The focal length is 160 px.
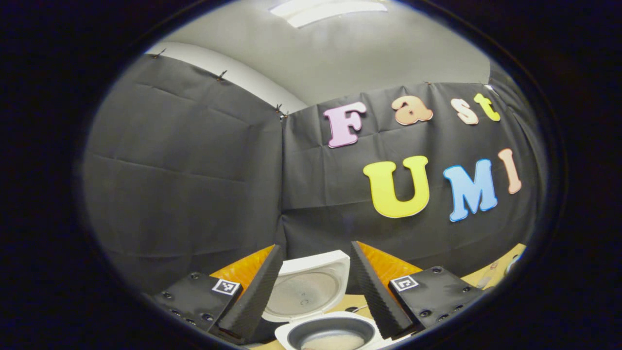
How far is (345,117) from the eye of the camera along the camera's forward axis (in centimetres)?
97.9

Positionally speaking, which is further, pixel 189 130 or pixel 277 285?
pixel 189 130

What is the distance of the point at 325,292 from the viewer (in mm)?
310

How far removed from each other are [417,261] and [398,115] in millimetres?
933

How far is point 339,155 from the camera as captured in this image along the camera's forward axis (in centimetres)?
91.2

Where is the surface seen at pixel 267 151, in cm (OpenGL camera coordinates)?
(-32.2, 20.6, -104.4)

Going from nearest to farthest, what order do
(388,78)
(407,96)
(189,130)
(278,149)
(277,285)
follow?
(277,285), (189,130), (407,96), (278,149), (388,78)

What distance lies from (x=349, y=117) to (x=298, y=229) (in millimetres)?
889

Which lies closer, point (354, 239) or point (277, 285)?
point (277, 285)

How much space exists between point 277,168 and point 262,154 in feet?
0.525

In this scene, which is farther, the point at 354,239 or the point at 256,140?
the point at 256,140

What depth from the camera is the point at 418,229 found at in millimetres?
582

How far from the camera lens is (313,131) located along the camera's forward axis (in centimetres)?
107.1

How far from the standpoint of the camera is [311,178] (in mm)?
958

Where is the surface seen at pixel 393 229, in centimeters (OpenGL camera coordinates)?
(39.6, -28.8, -64.2)

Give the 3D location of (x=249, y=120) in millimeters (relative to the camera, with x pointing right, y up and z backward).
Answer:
(-449, 451, -959)

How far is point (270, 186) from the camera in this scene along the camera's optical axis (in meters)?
0.985

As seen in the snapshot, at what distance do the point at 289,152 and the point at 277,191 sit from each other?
334 mm

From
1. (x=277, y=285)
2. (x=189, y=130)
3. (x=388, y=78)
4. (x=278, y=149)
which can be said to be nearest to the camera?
(x=277, y=285)

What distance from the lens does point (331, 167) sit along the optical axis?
3.001 feet

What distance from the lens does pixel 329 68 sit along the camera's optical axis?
2.021 m

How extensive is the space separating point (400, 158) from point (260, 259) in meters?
0.816

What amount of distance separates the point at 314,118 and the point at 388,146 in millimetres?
602
